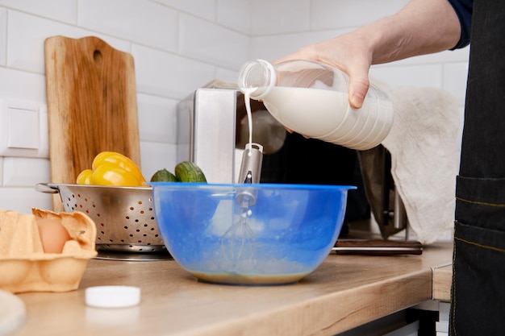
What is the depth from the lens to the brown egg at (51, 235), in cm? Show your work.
Opposite edges: (53, 219), (53, 253)
True span across the view ≈ 3.4 cm
Apparent span = 253 - 219 = 34 px
Focal length ≈ 680 px
Distance = focal length · true span / apparent span = 680 · 3.4 / 34 = 68.0 cm
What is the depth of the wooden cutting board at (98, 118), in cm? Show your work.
Opposite edges: (66, 37), (74, 183)
True span across the view ≈ 27.6 cm
Apparent span = √((74 - 66)² + (183 - 37)²) = 146 px
Distance = focal length · true span / apparent span = 680 · 27.6 / 146 = 128.5 cm
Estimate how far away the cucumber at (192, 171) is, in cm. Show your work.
Opposite edges: (174, 172), (203, 173)
True span across the view ≈ 4.3 cm
Apparent span = √((203 - 174)² + (173 - 172)²) = 29 px
Distance = focal length · true span / apparent span = 680 · 4.3 / 29 = 100.8 cm
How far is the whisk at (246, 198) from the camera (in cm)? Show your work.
Opposite edges: (246, 144), (238, 269)
True span across the view ≈ 12.9 cm
Apparent span = √((246 - 238)² + (269 - 144)²) = 125 px
Distance = focal length · true span / apparent span = 680 · 12.9 / 125 = 70.2 cm
